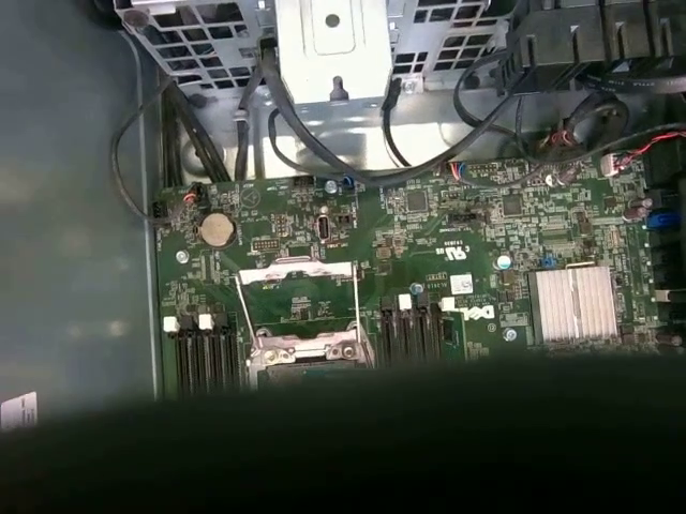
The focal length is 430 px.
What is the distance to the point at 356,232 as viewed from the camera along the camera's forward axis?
0.854 feet

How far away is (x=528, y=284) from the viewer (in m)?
0.257

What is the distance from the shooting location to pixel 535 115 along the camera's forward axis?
262 mm

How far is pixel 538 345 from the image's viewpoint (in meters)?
0.254

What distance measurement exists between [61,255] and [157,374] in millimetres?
104

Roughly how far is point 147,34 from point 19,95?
7.8 cm

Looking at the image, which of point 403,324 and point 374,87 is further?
point 403,324

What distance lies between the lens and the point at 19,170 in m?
0.153

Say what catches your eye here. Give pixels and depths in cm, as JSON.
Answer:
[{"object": "green motherboard", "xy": [461, 237], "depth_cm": 25.9}]

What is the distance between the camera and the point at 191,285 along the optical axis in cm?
26.0

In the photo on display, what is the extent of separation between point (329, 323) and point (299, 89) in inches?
5.31

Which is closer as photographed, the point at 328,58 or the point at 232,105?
the point at 328,58

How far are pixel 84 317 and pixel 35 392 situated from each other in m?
0.040

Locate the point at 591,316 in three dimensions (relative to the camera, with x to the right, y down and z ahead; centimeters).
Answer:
(14.8, 3.2, 24.9)

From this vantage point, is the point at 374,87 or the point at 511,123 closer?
the point at 374,87

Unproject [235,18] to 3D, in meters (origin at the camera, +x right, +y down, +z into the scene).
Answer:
(-0.051, -0.118, 0.205)

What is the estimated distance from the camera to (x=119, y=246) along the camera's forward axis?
8.81 inches

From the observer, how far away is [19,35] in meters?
0.160
